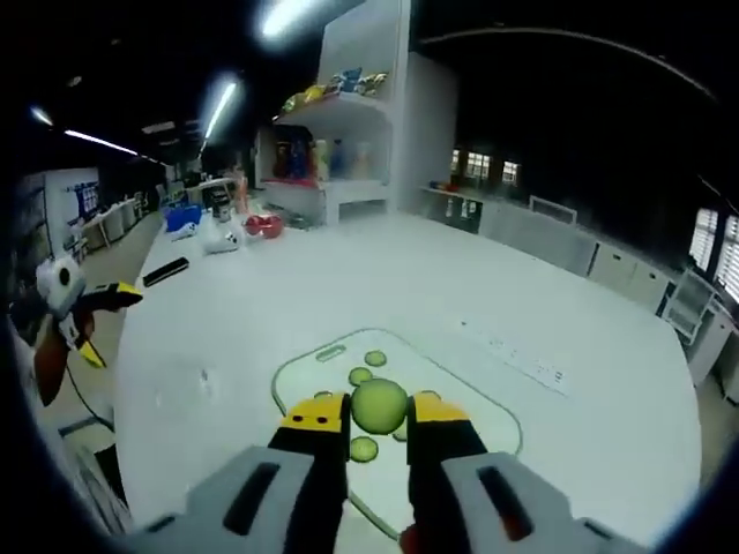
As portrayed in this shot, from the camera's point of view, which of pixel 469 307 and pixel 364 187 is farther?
pixel 364 187

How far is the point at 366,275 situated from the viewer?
1.855ft

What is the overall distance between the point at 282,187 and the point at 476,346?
1.12 metres

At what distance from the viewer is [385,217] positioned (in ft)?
3.58

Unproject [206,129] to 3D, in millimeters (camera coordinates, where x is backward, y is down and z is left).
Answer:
(-3792, -3491, 4155)

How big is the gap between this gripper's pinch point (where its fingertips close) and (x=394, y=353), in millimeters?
219

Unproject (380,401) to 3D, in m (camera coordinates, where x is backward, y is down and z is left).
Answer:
(-0.112, 0.062, 0.001)

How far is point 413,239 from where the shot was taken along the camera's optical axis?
0.83m

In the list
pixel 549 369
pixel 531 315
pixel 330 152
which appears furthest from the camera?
pixel 330 152

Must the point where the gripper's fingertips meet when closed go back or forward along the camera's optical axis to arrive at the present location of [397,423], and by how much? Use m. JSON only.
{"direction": "back", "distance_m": 0.023}

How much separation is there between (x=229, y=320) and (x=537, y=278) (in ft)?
2.57

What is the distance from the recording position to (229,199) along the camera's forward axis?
3.271 ft

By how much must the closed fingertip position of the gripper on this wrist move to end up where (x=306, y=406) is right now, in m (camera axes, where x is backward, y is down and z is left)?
(0.039, -0.001, 0.043)

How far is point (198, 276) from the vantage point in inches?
19.76

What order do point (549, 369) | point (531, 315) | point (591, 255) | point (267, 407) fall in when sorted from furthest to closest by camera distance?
point (591, 255), point (531, 315), point (549, 369), point (267, 407)

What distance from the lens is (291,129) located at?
1.24m

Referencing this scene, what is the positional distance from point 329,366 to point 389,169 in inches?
37.28

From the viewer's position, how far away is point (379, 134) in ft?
3.21

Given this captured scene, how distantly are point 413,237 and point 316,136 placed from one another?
973 mm

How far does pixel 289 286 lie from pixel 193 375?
282 millimetres

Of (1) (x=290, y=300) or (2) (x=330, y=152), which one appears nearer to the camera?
(1) (x=290, y=300)

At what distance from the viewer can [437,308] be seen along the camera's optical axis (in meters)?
0.46

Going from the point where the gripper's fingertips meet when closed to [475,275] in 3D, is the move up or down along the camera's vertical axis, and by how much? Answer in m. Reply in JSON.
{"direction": "up", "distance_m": 0.062}

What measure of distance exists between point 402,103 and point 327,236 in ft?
2.38

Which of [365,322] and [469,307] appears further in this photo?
[469,307]

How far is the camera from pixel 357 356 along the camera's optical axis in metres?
0.33

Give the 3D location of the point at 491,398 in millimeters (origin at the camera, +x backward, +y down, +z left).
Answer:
(-270, 159, -143)
